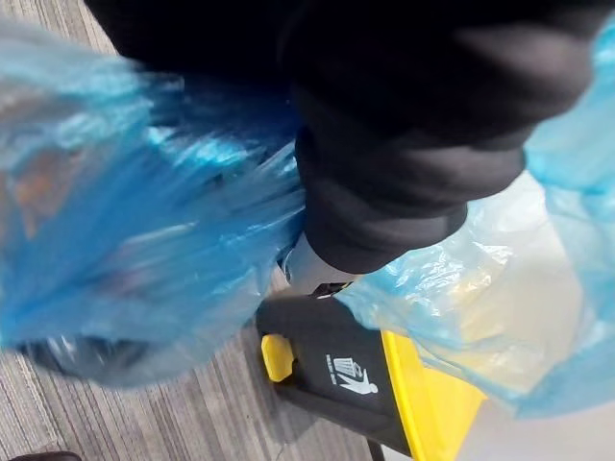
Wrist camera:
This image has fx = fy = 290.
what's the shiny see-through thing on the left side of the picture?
it's a blue plastic bag with some stuff inside.

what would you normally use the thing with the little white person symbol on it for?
it's normally used for throwing away rubbish.

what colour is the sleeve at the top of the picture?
black

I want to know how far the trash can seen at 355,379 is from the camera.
586 millimetres

